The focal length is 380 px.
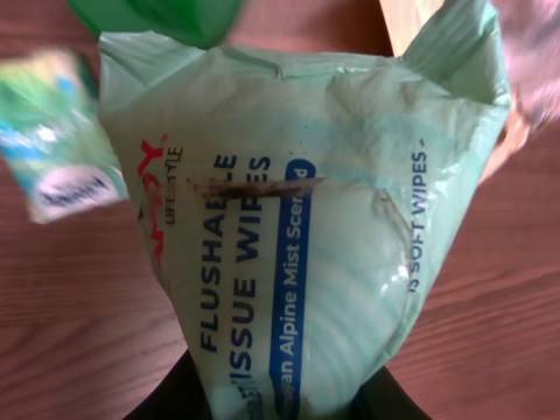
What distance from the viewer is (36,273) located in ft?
0.708

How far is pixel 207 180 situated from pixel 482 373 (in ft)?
1.116

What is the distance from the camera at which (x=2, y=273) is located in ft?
0.693

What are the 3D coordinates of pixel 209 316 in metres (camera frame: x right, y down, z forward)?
(-0.011, 0.017, 0.061)

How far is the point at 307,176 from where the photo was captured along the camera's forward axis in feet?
0.207

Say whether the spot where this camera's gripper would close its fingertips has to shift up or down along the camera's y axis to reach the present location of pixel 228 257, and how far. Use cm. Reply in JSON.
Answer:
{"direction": "up", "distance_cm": 2.6}

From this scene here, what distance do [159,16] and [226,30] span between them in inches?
1.41

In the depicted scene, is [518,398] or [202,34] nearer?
[202,34]

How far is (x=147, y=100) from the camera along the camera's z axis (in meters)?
0.072

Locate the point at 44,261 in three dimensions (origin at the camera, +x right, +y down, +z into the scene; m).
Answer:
(-0.134, 0.030, 0.215)

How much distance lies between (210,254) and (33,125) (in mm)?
156

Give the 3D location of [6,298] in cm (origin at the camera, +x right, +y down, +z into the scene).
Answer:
(-15.6, 5.0, 21.5)

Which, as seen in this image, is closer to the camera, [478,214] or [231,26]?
[231,26]

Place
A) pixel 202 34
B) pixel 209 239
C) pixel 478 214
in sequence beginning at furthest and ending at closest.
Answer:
pixel 478 214
pixel 202 34
pixel 209 239

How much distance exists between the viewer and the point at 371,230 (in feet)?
0.200

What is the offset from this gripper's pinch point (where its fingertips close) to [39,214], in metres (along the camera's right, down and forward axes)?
(-0.116, -0.032, 0.087)

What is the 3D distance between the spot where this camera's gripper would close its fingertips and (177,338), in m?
0.170

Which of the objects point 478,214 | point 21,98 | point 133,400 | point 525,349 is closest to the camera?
point 21,98

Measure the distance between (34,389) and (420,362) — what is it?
0.884 ft

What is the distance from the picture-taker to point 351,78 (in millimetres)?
73

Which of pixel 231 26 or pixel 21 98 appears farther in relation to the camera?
pixel 231 26

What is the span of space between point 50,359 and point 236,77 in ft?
0.768

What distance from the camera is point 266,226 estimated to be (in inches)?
2.40

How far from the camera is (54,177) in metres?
0.177

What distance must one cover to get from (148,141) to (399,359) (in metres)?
0.281

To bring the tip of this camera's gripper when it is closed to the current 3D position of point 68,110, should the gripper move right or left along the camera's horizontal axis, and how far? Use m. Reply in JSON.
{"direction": "left", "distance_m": 0.098}

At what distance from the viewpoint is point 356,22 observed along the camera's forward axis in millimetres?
226
